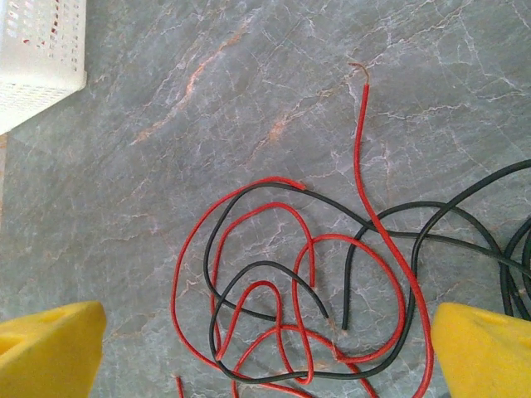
How far sideways must you move the gripper to be aligned with the white basket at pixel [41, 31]? No need to be exact.
Answer: Left by 251 millimetres
in the cam frame, jaws up or down toward the white basket
Answer: Up
How far forward, along the gripper's axis, is the white basket from the tips of the jaws? No need to be exact.
Answer: Approximately 331 millimetres
